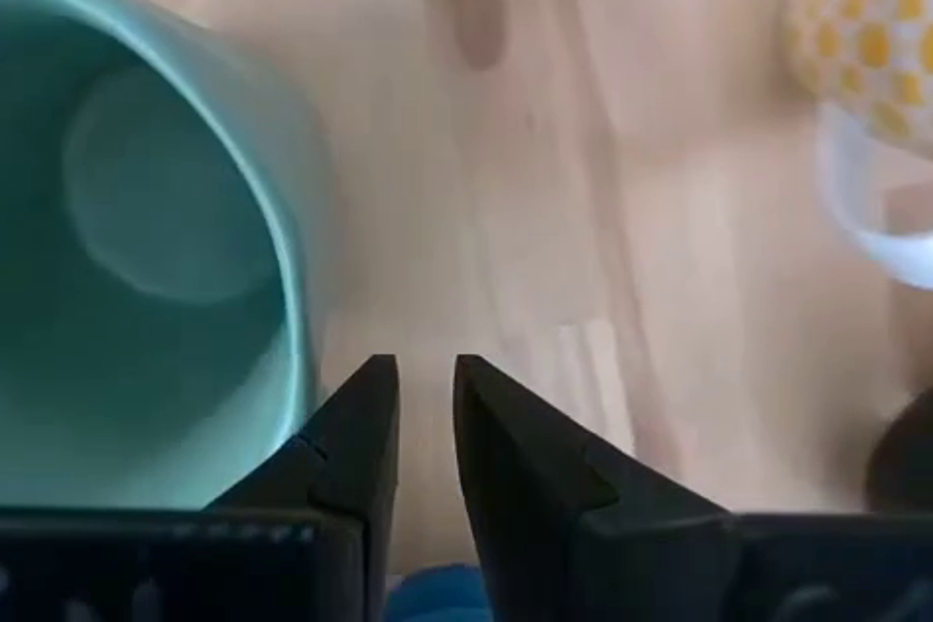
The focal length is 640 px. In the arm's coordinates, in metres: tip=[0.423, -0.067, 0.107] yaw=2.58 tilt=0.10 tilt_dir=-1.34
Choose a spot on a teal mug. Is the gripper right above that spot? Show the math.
Teal mug: pixel (18, 231)
Going straight down, the gripper lands at: (429, 241)
Error right in the picture ≈ -0.119 m
Error up in the picture ≈ 0.010 m
Picture right, in the arm's axes = (cos(yaw), sin(yaw)) = (cos(2.58), sin(2.58)) = (-0.846, 0.533)
Picture up, in the arm's axes = (-sin(yaw), cos(yaw)) = (-0.533, -0.846)
Move = error right × picture right + error up × picture up = -0.119 × (-0.846, 0.533) + 0.010 × (-0.533, -0.846) = (0.095, -0.072) m
Target = tip + move = (0.423, -0.067) + (0.095, -0.072) = (0.518, -0.139) m
Length of the move = √(0.095² + (-0.072)²) = 0.119 m
Lined up (within 0.02 m)? 0.119 ≥ 0.02, so no
